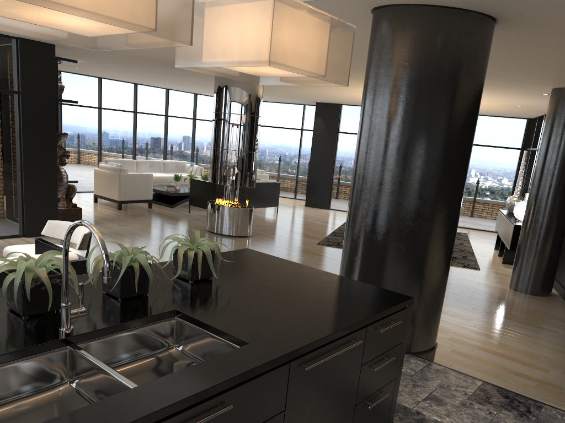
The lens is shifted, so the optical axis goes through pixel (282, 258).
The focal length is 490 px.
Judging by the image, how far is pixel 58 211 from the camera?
7.89 m

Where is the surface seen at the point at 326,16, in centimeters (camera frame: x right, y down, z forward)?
(18, -97, 196)

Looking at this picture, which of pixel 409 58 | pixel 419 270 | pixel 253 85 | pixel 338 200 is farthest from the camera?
pixel 338 200

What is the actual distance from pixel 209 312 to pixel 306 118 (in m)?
12.8

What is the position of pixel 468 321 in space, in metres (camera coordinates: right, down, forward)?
(2.07, 0.71, 5.43)

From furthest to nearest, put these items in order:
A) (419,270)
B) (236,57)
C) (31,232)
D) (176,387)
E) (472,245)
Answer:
(472,245) > (31,232) > (419,270) > (236,57) > (176,387)

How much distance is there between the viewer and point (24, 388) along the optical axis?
1.58m

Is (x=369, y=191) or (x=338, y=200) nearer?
(x=369, y=191)

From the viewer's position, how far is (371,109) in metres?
3.52

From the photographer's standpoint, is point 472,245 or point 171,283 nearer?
point 171,283

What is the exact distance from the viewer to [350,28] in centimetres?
210

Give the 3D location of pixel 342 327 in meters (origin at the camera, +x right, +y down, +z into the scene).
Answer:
(0.25, 0.28, 1.99)

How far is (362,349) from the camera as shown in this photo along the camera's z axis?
84.5 inches

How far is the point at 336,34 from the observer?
6.69 feet

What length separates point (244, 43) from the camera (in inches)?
72.4

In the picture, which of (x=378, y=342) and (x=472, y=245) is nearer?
(x=378, y=342)

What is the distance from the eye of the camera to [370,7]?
11.3 ft

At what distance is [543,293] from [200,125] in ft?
34.8

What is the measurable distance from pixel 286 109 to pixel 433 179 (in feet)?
37.2

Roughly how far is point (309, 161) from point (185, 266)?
40.4ft

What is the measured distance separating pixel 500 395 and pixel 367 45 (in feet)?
11.2

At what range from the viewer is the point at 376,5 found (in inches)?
133

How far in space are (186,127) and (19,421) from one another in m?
13.3
